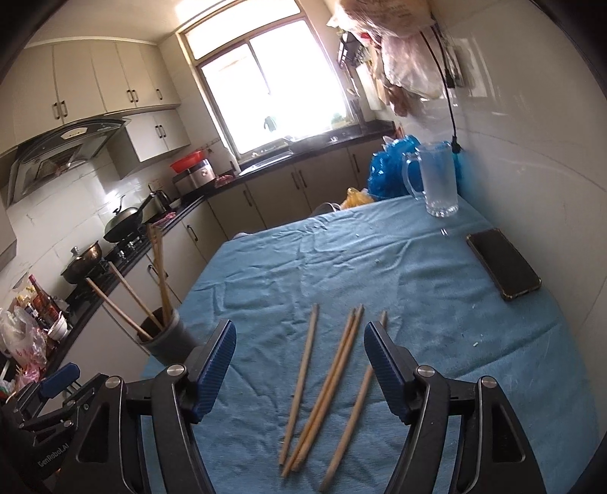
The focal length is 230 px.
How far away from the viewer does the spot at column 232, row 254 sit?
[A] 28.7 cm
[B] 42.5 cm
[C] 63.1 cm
[C]
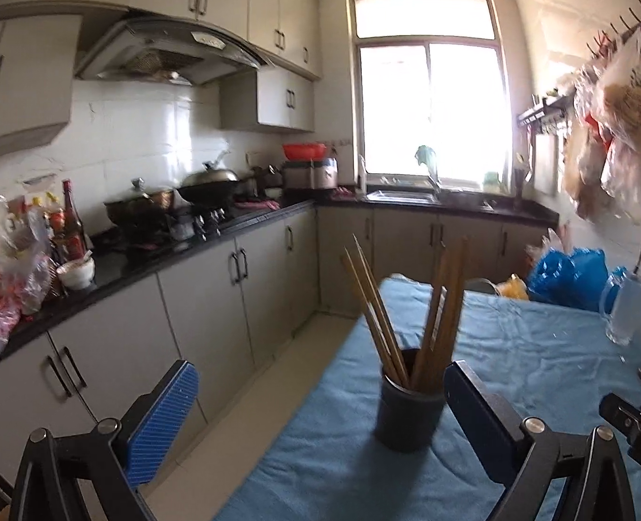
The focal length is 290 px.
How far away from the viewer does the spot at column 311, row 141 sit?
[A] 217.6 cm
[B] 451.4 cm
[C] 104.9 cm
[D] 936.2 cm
[A]
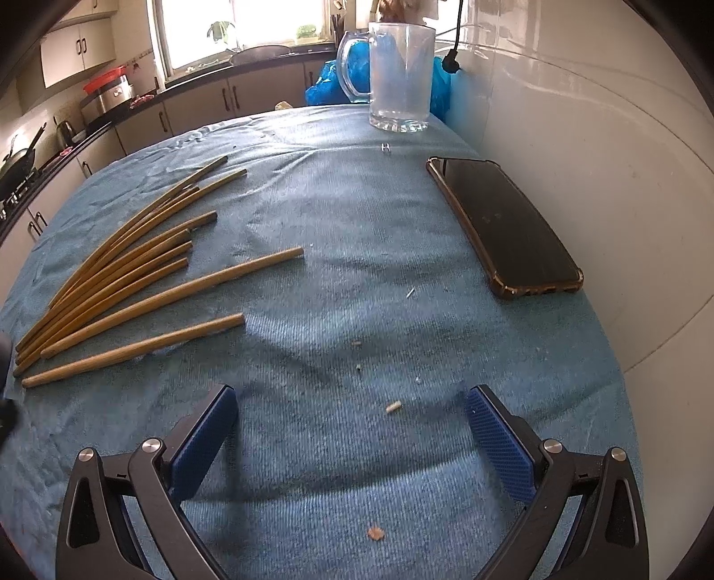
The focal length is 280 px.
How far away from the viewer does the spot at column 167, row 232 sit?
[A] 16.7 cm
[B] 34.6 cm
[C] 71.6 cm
[A]
